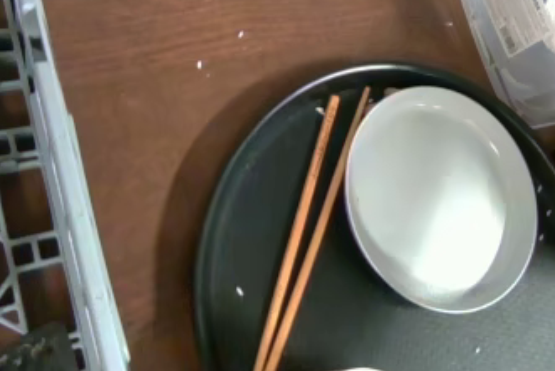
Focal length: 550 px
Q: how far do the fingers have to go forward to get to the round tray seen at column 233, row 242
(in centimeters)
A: 24.6 cm
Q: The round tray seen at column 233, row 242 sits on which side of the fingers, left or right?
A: Left
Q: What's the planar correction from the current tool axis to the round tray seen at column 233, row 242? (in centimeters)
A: 7.7 cm left, 15.0 cm down
